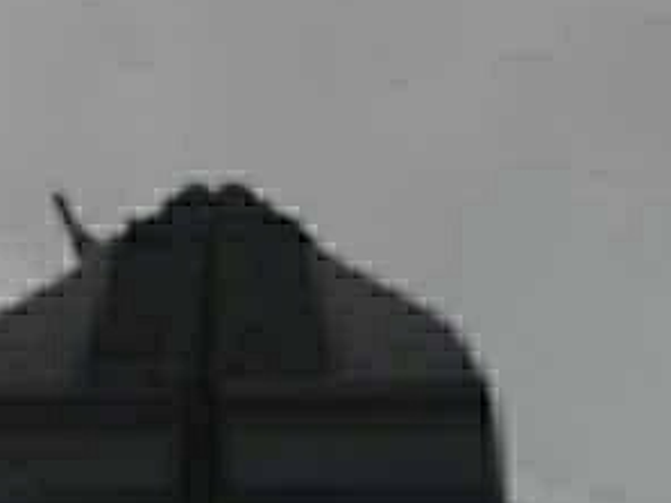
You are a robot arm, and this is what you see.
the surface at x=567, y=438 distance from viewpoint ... 79.9cm
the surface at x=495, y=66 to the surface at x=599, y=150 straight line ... 6.5cm
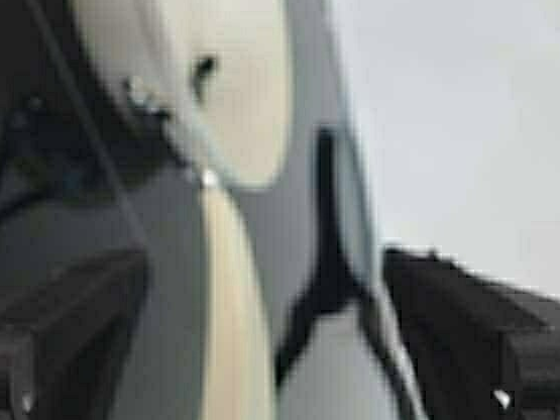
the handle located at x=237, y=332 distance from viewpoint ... 19.0cm
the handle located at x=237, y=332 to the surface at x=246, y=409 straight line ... 2.2cm
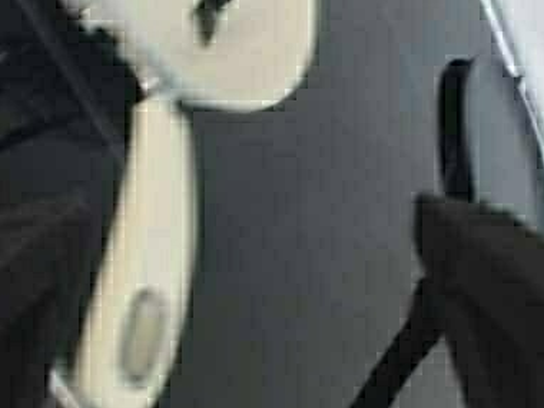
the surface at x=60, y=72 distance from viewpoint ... 35.3cm
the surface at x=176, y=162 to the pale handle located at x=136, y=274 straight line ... 4.8cm
